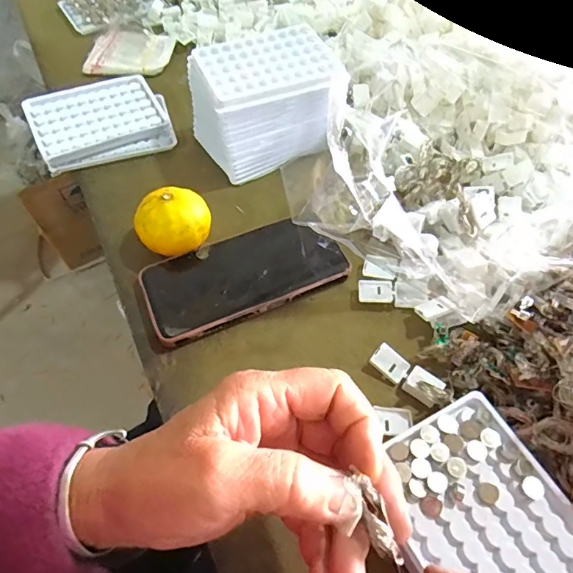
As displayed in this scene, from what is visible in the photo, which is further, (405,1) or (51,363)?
(51,363)

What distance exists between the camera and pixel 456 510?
0.27m

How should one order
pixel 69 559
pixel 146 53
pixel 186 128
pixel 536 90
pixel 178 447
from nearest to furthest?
pixel 178 447, pixel 69 559, pixel 536 90, pixel 186 128, pixel 146 53

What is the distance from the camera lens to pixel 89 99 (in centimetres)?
49.9

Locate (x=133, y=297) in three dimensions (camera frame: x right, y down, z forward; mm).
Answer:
(-126, 9, 382)

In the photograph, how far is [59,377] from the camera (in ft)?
3.78

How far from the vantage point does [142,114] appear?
500 mm

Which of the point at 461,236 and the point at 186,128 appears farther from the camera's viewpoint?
the point at 186,128

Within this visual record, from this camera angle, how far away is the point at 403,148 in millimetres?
466

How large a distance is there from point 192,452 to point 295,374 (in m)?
0.06

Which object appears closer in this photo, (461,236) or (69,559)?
(69,559)

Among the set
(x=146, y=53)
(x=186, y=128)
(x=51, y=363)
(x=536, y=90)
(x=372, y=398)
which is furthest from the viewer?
(x=51, y=363)

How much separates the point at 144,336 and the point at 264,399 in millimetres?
185

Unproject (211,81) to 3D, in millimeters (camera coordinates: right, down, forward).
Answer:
(-67, -183, 412)

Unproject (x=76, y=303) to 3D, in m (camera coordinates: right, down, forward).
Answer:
(-0.548, 0.043, 1.205)

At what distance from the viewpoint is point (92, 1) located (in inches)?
25.32

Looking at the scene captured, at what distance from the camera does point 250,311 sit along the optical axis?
1.190ft

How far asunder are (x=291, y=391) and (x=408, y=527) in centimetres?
7.6

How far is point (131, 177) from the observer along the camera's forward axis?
0.47m

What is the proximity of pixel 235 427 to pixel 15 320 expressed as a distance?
3.976ft

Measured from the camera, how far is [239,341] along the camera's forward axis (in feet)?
1.18

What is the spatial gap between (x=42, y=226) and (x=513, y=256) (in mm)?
1123

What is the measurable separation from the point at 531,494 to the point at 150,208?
0.33 meters
